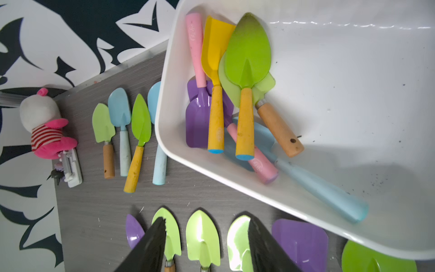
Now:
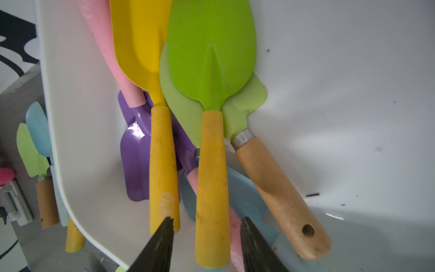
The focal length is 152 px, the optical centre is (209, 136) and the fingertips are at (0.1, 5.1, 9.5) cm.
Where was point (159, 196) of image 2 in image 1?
[216, 129]
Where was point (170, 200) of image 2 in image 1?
[221, 132]
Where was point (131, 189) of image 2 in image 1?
[188, 139]
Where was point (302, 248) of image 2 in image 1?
[290, 150]
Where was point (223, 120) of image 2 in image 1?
[251, 93]
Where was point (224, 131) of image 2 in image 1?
[252, 98]
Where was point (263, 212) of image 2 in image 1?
[270, 147]
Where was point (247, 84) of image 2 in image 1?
[265, 77]
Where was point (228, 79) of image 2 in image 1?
[255, 74]
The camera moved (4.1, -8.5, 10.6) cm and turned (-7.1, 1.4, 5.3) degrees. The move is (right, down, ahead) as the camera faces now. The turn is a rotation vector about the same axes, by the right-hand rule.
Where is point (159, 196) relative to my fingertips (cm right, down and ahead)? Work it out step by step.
Match in image 1: (216, 129)
Lens distortion: small
Without the rotation = (216, 129) rotated by (7.1, -1.4, -5.3) degrees = (211, 110)
Parallax in y = 110 - 196 = -86 px
Pixels from centre = 110 - 136 = -26 px
Depth = (focal length * move down - pixels from centre * move ahead) / parallax = (152 * (-8.5) - (-26) * 10.6) / (-86) = (-1292 - (-275.6)) / (-86) = -1016.4 / (-86) = 11.8 cm
Right of the camera ≈ -3.8 cm
Down from the camera ≈ 4.3 cm
From the fingertips = (right, down, depth) - fingertips = (-3.8, 4.3, 11.8) - (0.1, 5.1, 9.5) = (-3.9, -0.8, 2.3) cm
Would closing now pinch that exact spot? no
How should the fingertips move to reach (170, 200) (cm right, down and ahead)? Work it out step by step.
Match in image 1: (221, 132)
Lens distortion: small
Without the rotation = (221, 132) rotated by (7.1, -1.4, -5.3) degrees = (216, 112)
Parallax in y = 112 - 200 = -88 px
Pixels from centre = 112 - 136 = -24 px
Depth = (focal length * move down - pixels from centre * move ahead) / parallax = (152 * (-8.5) - (-24) * 10.6) / (-88) = (-1292 - (-254.4)) / (-88) = -1037.6 / (-88) = 11.8 cm
Right of the camera ≈ -3.0 cm
Down from the camera ≈ 4.6 cm
From the fingertips = (right, down, depth) - fingertips = (-3.0, 4.6, 11.8) - (0.1, 5.1, 9.5) = (-3.1, -0.5, 2.3) cm
Would closing now pinch that exact spot? no
